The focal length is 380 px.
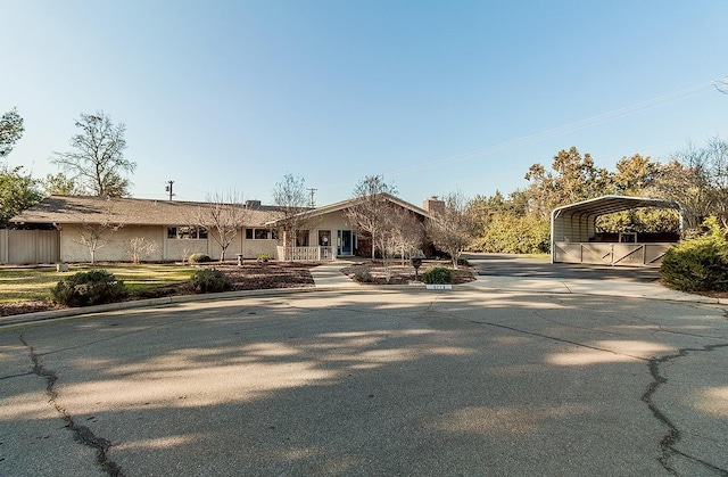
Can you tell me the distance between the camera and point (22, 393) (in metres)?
4.08

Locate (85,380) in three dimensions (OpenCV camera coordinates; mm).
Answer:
(-3244, 1659, 4441)

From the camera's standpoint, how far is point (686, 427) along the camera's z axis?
3213 millimetres

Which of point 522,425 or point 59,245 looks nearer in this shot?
point 522,425

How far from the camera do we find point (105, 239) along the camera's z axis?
2314cm

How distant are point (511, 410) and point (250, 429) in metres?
2.34

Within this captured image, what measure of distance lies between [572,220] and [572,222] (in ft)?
0.53

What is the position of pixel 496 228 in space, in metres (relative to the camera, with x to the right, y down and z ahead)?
(14.25, -1.10, 40.94)

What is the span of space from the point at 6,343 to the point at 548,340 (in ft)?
28.6

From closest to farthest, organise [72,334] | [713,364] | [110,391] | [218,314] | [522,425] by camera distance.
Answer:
1. [522,425]
2. [110,391]
3. [713,364]
4. [72,334]
5. [218,314]

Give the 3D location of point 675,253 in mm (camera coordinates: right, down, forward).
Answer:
(10347, 492, 12664)

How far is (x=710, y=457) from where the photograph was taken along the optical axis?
9.05 ft

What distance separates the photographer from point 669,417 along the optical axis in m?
3.40

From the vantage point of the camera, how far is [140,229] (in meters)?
24.2

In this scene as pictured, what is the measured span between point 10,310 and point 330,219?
64.8 ft

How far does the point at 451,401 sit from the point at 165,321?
6.29 metres

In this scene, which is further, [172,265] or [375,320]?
[172,265]

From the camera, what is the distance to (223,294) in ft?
36.6

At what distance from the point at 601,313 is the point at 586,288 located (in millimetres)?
4829

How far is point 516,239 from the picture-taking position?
125ft

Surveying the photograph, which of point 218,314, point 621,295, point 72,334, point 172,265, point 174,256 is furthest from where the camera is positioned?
point 174,256

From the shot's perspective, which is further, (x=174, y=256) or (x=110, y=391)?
(x=174, y=256)

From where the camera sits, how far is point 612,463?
8.71ft
